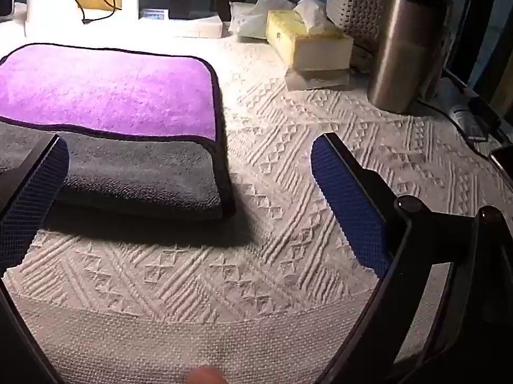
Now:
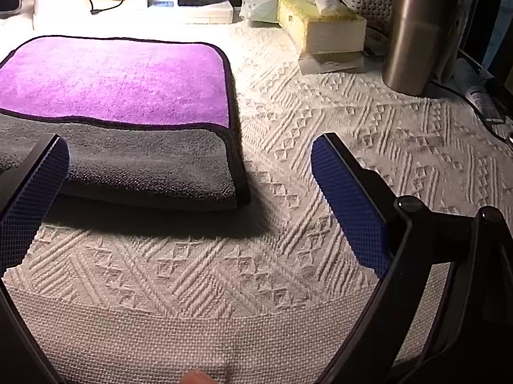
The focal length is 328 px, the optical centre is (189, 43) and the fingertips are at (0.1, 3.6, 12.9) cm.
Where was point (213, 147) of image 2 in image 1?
[200, 159]
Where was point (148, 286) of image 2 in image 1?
[136, 291]
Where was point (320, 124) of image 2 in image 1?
[305, 139]
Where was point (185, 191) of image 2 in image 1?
[172, 201]
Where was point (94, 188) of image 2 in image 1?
[84, 195]
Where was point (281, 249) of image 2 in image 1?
[264, 258]
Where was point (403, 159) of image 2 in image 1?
[384, 175]
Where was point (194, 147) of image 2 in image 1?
[181, 159]
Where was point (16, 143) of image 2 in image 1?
[8, 148]
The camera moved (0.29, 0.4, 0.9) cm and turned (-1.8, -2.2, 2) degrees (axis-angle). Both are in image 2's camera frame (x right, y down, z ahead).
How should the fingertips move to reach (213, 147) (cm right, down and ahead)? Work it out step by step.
In image 1: (200, 159)
Lens distortion: small
Without the rotation = (200, 159) rotated by (1.8, 2.2, -2) degrees = (216, 147)
Parallax in x = 216 − 213 = 3 px, too small to triangulate
Estimated depth ≈ 26.1 cm
Right of the camera ≈ 2.0 cm
Down from the camera ≈ 8.7 cm
From the fingertips = (right, down, depth) − fingertips = (2.0, 8.7, 26.1) − (0.1, 3.6, 12.9) = (1.9, 5.1, 13.2) cm
Would the fingertips close on that exact spot? no
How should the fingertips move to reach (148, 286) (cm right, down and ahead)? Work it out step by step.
In image 1: (136, 291)
Lens distortion: too large to triangulate
Estimated depth ≈ 15.8 cm
Right of the camera ≈ -2.5 cm
Down from the camera ≈ 14.9 cm
From the fingertips = (right, down, depth) − fingertips = (-2.5, 14.9, 15.8) − (0.1, 3.6, 12.9) = (-2.6, 11.3, 2.9) cm
Would the fingertips close on that exact spot? no
